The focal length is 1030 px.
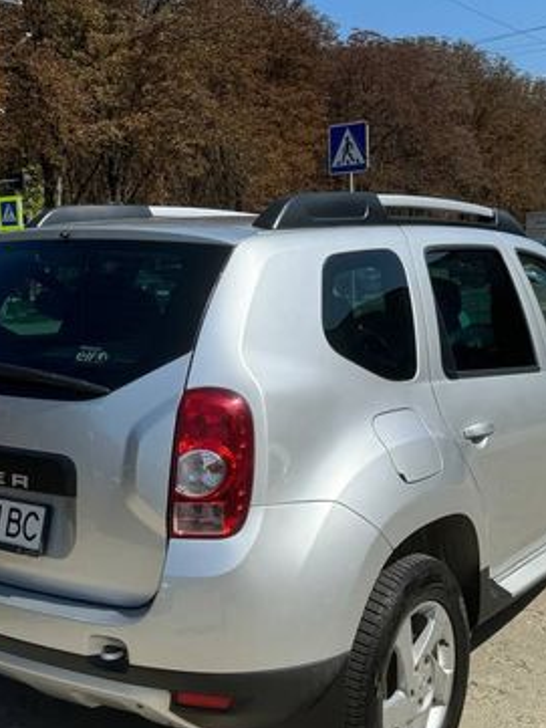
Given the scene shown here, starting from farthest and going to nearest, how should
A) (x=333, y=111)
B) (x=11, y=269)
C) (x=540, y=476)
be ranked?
(x=333, y=111) > (x=540, y=476) > (x=11, y=269)

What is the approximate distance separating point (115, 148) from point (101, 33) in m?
3.82

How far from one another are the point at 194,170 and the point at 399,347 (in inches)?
1261

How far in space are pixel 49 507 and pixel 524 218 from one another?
60.0m

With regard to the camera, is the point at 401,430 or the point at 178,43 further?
the point at 178,43

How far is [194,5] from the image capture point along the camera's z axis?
32.7m

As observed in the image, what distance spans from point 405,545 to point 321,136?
40.6m

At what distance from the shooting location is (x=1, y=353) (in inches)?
117

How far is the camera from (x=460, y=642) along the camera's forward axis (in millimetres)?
3161

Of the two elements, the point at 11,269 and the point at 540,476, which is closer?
the point at 11,269

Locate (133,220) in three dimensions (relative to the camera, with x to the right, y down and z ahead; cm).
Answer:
(-43, -44, 322)

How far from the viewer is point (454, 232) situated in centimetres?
369

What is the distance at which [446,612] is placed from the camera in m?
3.10

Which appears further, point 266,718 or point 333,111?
point 333,111

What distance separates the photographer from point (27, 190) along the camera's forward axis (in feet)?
107

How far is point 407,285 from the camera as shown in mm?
3255

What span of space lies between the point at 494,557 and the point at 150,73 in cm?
2905

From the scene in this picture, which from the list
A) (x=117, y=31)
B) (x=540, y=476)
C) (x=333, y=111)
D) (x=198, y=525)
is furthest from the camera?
(x=333, y=111)

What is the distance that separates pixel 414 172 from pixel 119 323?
47421 mm

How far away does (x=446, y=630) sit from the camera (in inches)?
123

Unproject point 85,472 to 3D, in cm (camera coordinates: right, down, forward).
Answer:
(-48, 28, 263)

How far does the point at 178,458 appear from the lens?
8.32 ft

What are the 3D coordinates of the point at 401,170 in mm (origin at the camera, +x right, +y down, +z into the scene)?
(6025, -9022, 48435)
